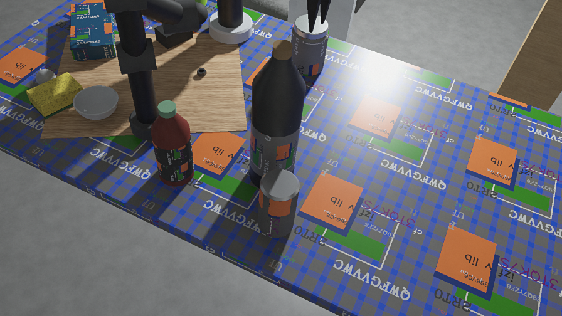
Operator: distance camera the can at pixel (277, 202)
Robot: About 31.0 inches.
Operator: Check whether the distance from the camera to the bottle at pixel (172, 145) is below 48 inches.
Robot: Yes.
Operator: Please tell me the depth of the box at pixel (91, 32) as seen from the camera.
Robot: About 45.5 inches.
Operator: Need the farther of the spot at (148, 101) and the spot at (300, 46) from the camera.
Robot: The spot at (300, 46).
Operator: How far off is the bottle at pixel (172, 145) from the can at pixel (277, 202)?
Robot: About 8.3 inches.
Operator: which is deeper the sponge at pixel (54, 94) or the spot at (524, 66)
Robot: The spot at (524, 66).
